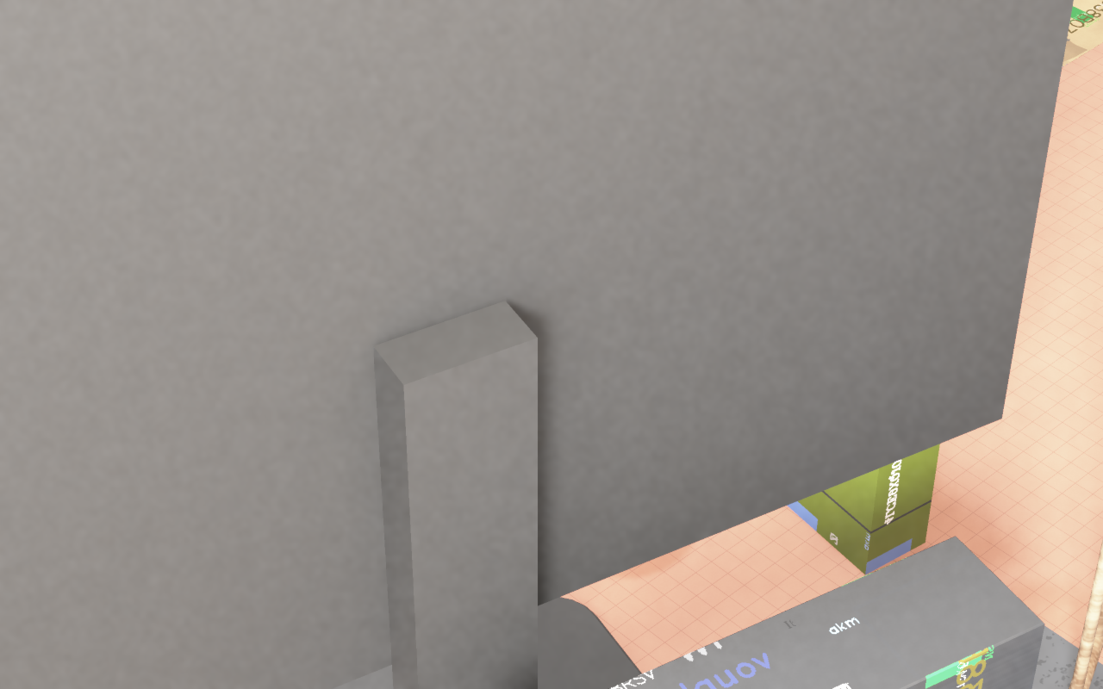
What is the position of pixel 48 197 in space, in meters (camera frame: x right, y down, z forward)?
(-0.161, -0.047, 0.743)

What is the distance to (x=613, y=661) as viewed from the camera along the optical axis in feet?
3.59

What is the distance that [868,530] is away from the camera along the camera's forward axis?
3.719 ft

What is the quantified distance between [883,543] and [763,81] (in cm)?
34.5

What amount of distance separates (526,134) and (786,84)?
114mm

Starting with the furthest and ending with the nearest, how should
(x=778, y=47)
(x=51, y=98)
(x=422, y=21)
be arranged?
(x=778, y=47), (x=422, y=21), (x=51, y=98)

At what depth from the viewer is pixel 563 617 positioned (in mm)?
1115

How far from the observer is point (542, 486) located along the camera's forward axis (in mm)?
945

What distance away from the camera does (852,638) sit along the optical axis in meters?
0.90

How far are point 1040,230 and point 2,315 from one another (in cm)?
77.3

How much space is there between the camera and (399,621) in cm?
93.0

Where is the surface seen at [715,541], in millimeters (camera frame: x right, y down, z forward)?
(83, 99, 1170)

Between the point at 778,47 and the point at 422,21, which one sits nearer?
the point at 422,21

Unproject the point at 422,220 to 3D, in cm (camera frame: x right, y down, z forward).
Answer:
(-4.6, -4.4, 82.9)

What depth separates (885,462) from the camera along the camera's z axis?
1.05m

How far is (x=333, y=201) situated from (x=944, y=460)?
0.51 m

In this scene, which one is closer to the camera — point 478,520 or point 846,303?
point 478,520

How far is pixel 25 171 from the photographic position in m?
0.73

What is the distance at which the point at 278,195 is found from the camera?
0.79 metres

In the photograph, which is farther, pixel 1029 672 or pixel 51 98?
pixel 1029 672

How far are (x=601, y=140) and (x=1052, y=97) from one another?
0.23m

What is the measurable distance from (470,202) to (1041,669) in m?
0.43

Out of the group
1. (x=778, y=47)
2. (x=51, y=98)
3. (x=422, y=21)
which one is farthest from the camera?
(x=778, y=47)
